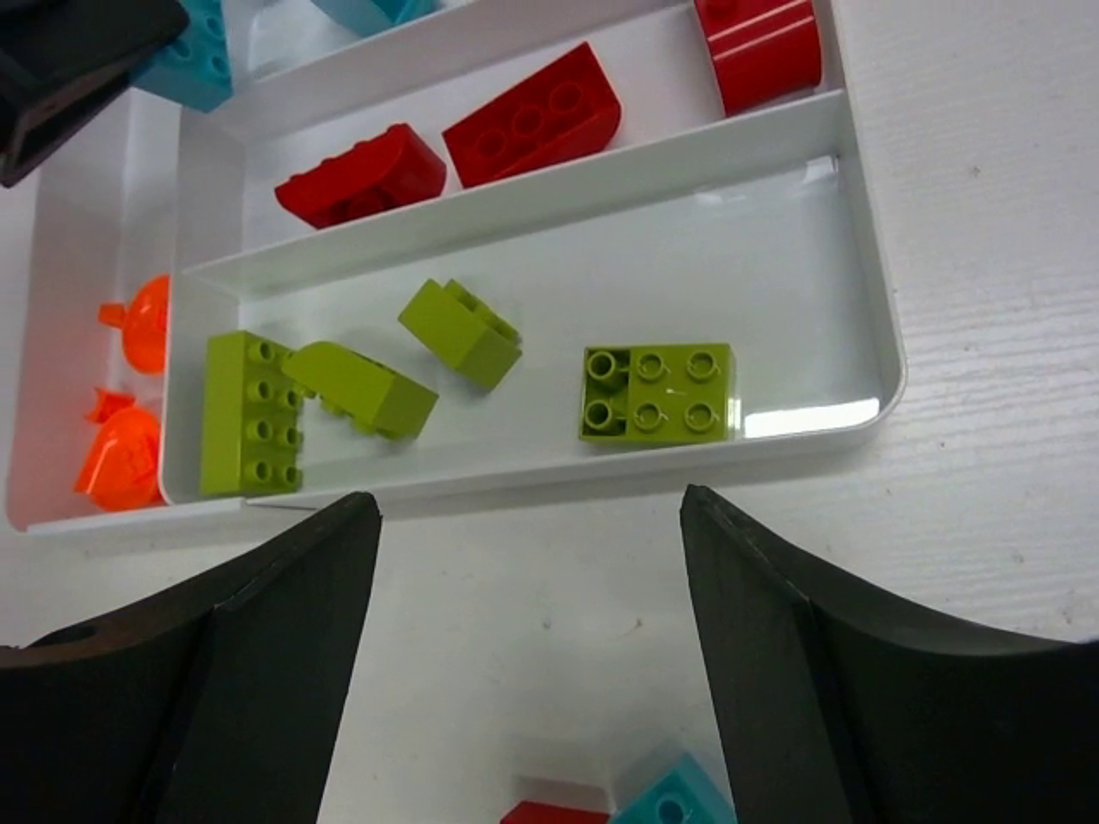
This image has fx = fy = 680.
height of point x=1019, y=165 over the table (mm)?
0mm.
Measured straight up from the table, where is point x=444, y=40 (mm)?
22mm.
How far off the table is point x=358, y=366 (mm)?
35mm.
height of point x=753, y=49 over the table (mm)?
37mm.
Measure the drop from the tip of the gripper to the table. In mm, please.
91mm.
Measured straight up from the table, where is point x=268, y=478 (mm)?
26mm.
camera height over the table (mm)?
229mm.
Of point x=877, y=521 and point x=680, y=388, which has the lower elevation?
Point x=877, y=521.
